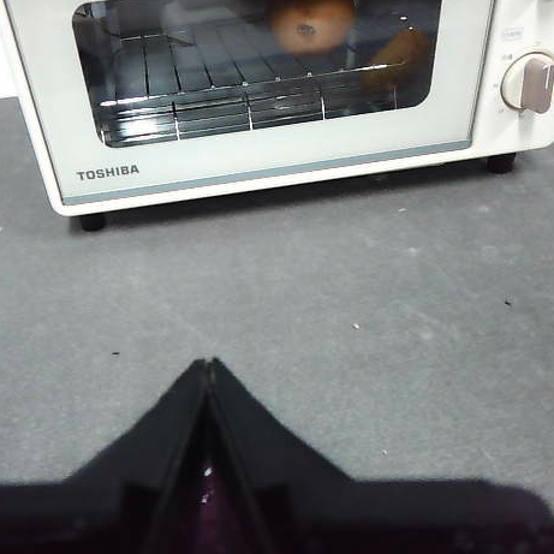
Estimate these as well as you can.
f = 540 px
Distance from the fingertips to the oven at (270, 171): twenty-nine centimetres.
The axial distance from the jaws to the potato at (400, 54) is twenty-seven centimetres.
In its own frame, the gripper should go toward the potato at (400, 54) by twelve centimetres to the right and eight centimetres up.
